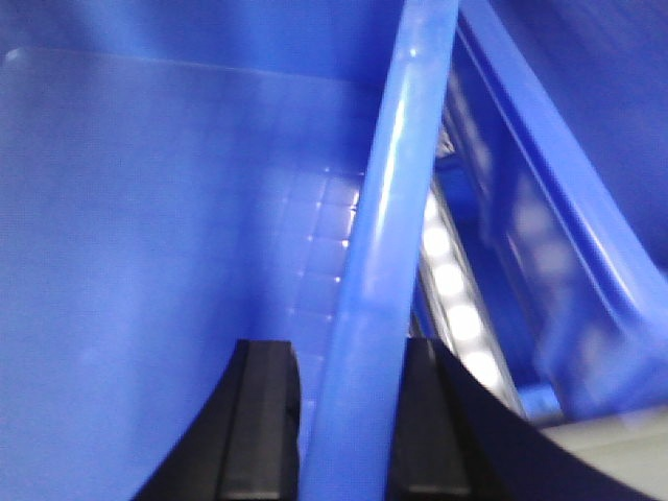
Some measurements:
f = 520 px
[request] ok so the spot at pixel 312,380 and the spot at pixel 413,160, which one is further away from the camera in this shot
[reply] Depth comparison of the spot at pixel 312,380 and the spot at pixel 413,160: the farther is the spot at pixel 312,380.
[request] How far is the spot at pixel 32,312 from where the picture was taken?
[reply] The depth of the spot at pixel 32,312 is 0.292 metres.
[request] Camera-wise, the spot at pixel 611,207 or the spot at pixel 213,100, which is closer?
[reply] Comparing the spot at pixel 611,207 with the spot at pixel 213,100, the nearer to the camera is the spot at pixel 611,207.
[request] Please give distance of the spot at pixel 213,100 from the spot at pixel 413,160.
[reply] distance from the spot at pixel 213,100 to the spot at pixel 413,160 is roughly 0.232 metres
